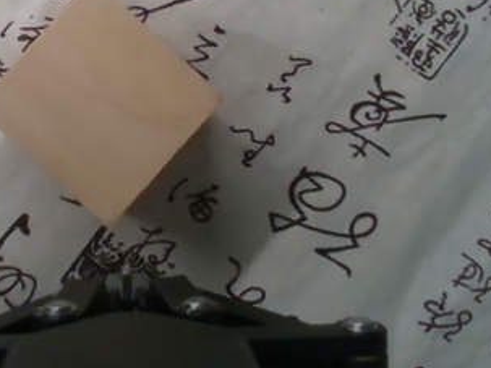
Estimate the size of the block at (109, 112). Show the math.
Physical span ≈ 6.1 cm
Opposite edges: (34, 42), (166, 164)
Span in the image = √((166 - 34)² + (164 - 42)²) = 180 px
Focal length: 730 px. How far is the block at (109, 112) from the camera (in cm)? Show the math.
Distance = focal length × physical span / span in the image = 730 × 6.1 / 180 = 24.7 cm
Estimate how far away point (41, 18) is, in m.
0.305
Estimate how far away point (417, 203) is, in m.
0.311
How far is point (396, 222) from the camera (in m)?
0.310
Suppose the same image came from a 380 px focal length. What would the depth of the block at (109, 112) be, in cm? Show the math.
Distance = focal length × physical span / span in the image = 380 × 6.1 / 180 = 12.9 cm
